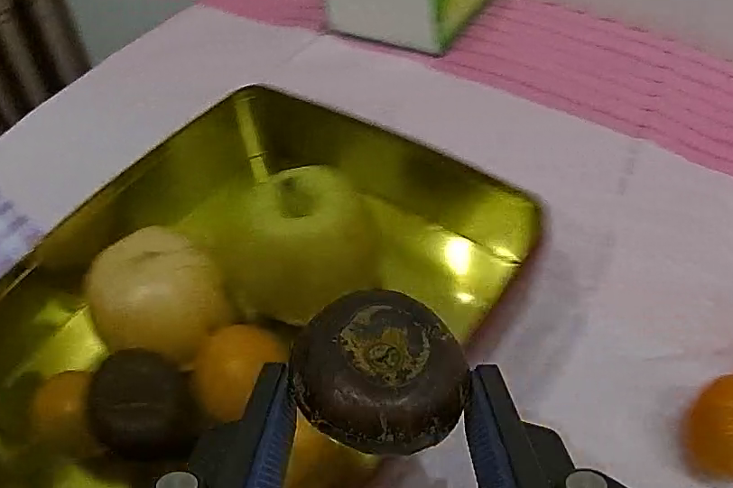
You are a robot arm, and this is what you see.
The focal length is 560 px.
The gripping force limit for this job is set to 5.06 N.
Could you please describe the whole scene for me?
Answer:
A gripper is holding a dark brown round fruit over a shiny gold tray that contains several pieces of fruit. The tray sits on a table with a pale covering, and a pink ridged cloth lies behind it. An orange fruit is partly visible at the right edge.
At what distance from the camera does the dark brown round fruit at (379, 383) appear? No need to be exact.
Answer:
0.11 metres.
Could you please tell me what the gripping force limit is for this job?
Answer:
The gripping force limit is 5.06 N.
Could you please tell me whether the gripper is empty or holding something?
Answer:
The gripper is holding something between its fingers.
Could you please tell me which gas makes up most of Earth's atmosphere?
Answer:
Nitrogen
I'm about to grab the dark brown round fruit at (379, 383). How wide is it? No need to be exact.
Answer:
0.04 metres.
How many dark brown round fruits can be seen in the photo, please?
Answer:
There are two dark brown round fruits.
